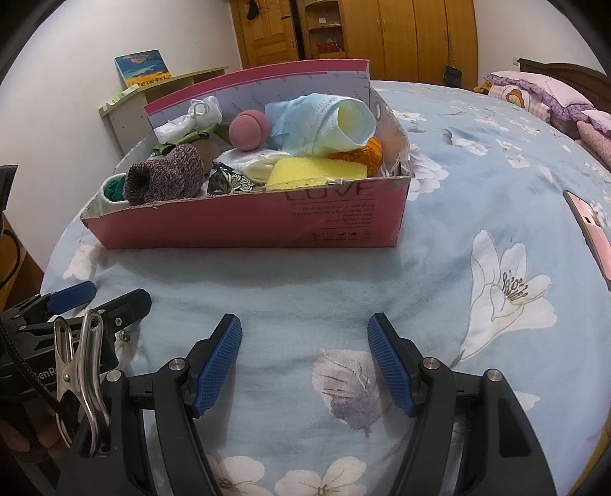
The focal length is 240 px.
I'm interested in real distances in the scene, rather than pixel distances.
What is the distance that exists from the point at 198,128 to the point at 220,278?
0.537 feet

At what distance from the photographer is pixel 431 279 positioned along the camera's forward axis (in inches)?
4.43

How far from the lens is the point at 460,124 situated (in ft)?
1.020

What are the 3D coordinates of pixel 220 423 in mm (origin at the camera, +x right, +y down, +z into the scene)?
(-40, 79, 85)

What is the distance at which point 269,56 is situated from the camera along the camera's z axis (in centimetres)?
227.4

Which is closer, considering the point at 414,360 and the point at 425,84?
the point at 414,360

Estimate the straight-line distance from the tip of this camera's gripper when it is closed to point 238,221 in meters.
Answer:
0.068

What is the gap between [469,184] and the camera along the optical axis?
0.518ft

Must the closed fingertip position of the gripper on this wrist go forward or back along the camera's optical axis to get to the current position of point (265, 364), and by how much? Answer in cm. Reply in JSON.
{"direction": "back", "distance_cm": 2.5}

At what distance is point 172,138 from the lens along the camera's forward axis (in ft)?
0.604

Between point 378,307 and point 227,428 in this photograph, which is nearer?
point 227,428

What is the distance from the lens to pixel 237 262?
5.63 inches

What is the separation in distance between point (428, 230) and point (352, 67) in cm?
17.2

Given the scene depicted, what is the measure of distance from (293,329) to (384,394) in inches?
2.17

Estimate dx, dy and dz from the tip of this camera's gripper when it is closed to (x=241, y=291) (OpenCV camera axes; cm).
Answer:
(-3.8, -1.6, 0.1)

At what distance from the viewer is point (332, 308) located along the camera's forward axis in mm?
119

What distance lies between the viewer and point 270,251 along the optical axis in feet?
0.475

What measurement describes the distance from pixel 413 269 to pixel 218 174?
13.6cm

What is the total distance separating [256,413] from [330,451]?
3.8cm

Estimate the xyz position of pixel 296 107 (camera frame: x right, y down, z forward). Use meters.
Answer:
(-0.007, -0.126, 0.172)

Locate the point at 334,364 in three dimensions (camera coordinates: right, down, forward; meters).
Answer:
(0.013, 0.051, 0.102)

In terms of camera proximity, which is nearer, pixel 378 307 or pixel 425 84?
pixel 378 307

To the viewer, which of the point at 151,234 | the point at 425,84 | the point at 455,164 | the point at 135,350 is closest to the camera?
the point at 135,350

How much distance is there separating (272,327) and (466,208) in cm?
15.3

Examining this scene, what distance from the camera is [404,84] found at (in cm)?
81.2

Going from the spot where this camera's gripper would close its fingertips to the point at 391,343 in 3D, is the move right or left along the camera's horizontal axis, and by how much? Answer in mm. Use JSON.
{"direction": "right", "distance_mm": 33}

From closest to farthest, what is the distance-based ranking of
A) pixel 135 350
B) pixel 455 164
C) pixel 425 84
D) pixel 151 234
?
pixel 135 350 → pixel 151 234 → pixel 455 164 → pixel 425 84
